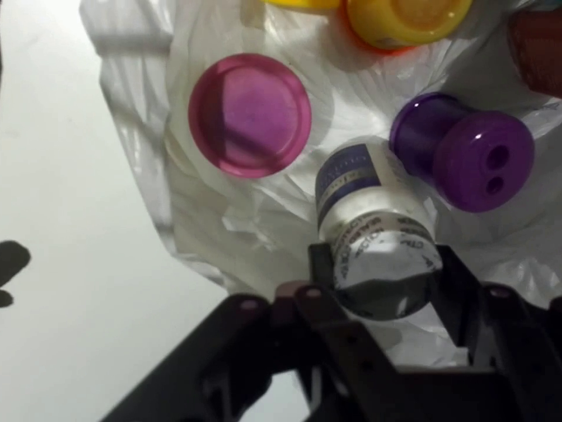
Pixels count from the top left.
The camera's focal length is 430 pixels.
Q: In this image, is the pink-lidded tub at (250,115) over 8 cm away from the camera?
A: yes
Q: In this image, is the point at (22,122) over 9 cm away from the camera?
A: yes
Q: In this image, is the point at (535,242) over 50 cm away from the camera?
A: no
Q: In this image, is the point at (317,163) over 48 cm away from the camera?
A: no
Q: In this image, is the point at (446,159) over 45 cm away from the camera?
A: no
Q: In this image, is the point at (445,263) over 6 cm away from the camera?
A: yes
